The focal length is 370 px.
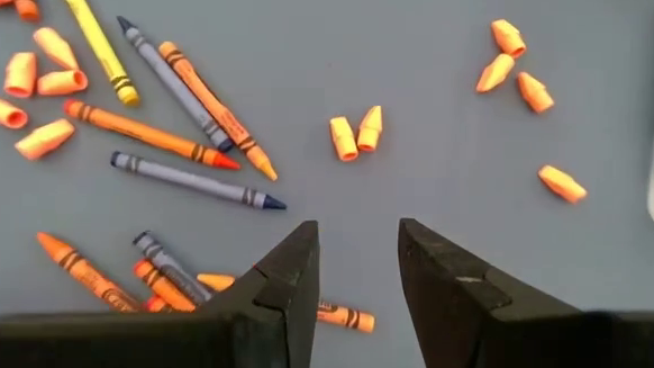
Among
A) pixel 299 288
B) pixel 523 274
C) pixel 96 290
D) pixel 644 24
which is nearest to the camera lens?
pixel 299 288

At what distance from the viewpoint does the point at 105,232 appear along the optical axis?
184 mm

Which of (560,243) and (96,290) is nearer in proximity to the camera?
(96,290)

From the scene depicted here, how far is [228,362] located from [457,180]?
0.189 metres

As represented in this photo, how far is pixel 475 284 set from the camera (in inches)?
2.66

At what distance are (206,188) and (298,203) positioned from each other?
0.157 feet

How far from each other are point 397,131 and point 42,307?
202 millimetres

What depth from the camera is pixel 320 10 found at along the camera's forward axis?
209 mm

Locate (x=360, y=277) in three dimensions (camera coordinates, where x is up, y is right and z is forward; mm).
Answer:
(-49, 17, 194)

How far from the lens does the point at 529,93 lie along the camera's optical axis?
209 millimetres

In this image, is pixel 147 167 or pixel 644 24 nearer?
pixel 147 167

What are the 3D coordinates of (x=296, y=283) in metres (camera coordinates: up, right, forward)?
(-0.019, -0.006, 0.069)

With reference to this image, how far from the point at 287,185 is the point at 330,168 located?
0.025 m

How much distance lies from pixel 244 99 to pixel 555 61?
0.187m

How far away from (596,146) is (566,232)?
0.055 m

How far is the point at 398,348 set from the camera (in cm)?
19.2

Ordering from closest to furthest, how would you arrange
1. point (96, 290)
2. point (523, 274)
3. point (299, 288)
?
1. point (299, 288)
2. point (96, 290)
3. point (523, 274)

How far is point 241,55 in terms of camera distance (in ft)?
0.660

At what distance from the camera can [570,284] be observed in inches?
8.10

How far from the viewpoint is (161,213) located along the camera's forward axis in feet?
0.616

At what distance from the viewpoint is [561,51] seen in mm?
221

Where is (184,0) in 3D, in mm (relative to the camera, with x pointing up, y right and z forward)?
(102, -79, 201)
